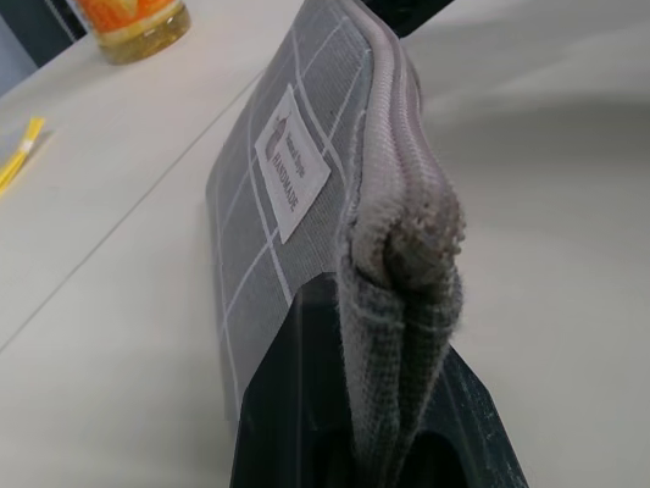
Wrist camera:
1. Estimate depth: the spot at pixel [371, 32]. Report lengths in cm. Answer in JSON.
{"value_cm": 12.1}
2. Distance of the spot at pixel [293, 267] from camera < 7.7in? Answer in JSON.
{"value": true}
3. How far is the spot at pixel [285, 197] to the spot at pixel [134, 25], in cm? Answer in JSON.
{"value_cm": 39.5}
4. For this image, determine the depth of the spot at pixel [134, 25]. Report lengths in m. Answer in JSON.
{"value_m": 0.440}
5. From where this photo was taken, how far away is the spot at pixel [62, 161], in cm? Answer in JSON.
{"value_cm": 35.3}
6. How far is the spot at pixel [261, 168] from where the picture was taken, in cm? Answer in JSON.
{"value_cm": 16.2}
